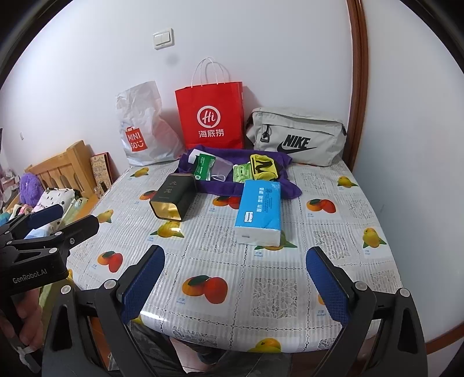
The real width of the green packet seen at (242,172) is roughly 5 cm.
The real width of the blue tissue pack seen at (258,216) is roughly 8 cm.
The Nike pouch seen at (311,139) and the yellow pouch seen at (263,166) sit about 22 cm from each other.
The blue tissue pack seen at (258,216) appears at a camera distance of 34 cm.
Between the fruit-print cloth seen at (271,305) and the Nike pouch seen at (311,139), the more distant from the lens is the Nike pouch.
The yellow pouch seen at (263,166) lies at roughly 50 cm from the camera.
